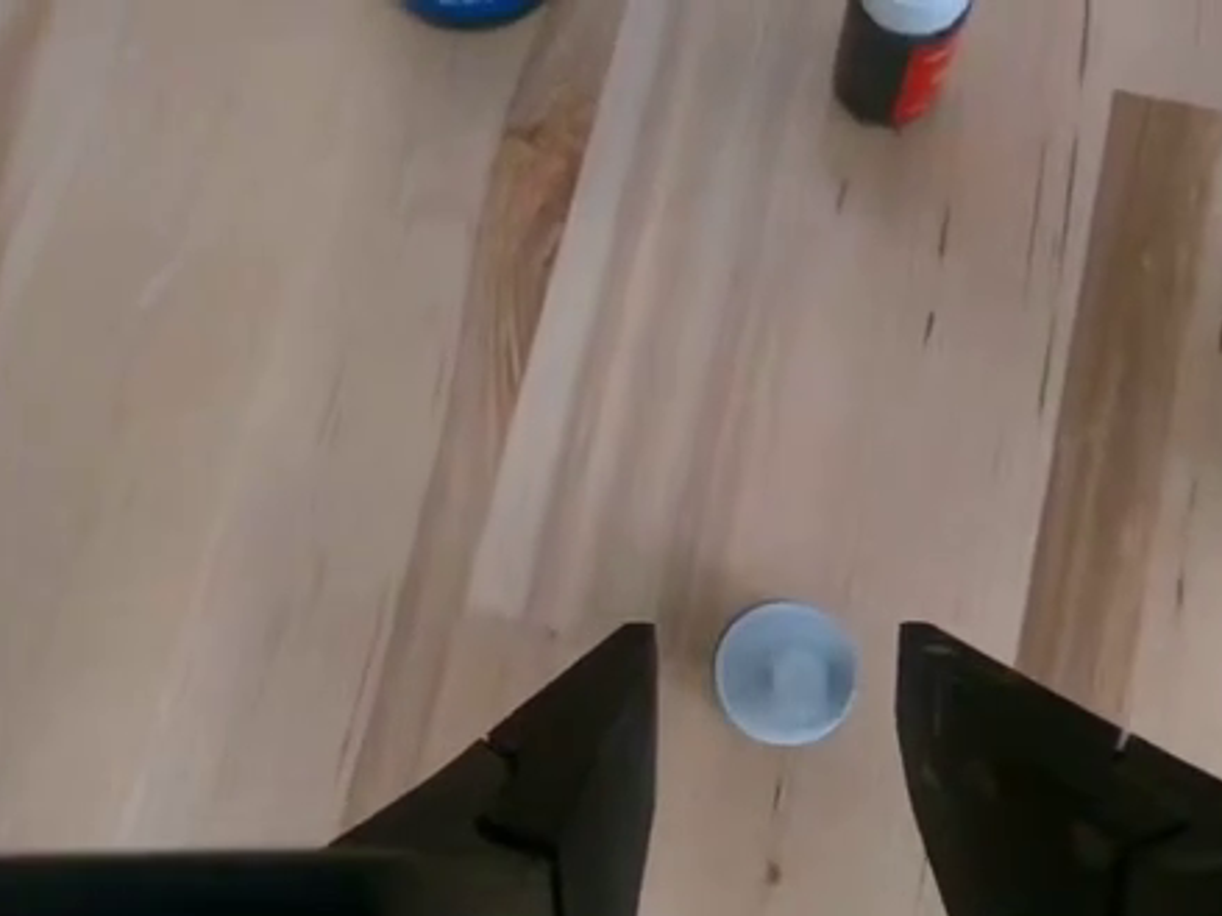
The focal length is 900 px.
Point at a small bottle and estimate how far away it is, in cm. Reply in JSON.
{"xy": [897, 87], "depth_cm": 14.6}
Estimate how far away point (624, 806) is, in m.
0.08
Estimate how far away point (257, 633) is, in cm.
14.5
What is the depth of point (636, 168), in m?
0.16
